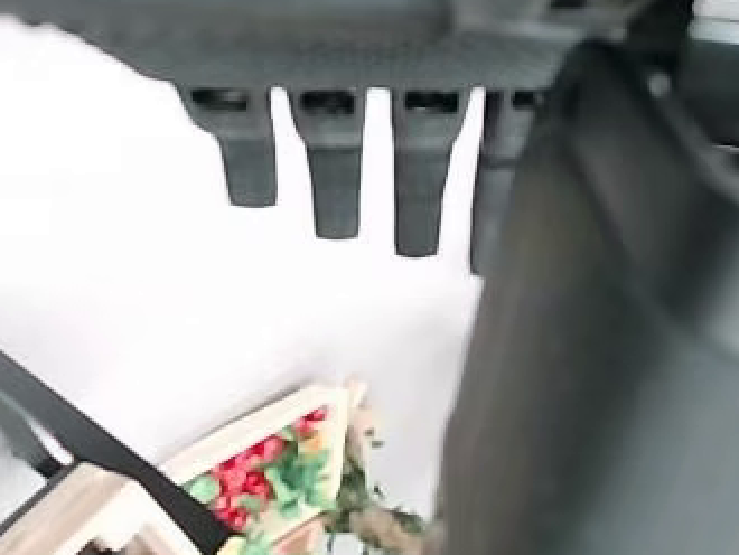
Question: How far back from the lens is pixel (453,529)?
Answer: Roughly 87 mm.

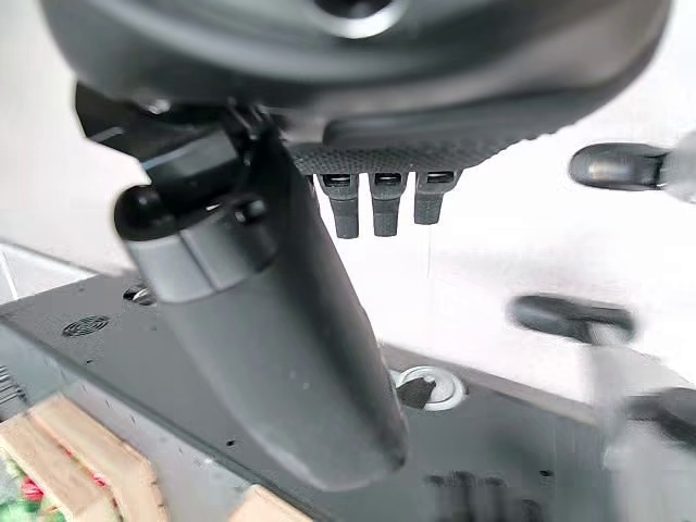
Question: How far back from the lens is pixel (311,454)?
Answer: Roughly 75 mm.

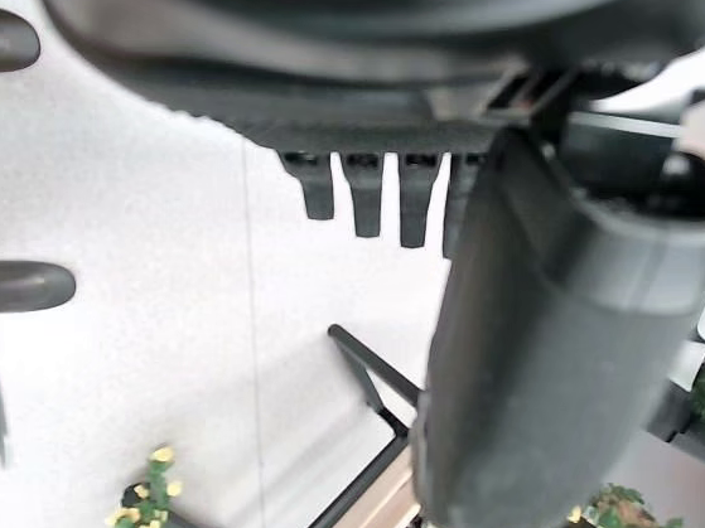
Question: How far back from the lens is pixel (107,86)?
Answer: Roughly 510 mm.

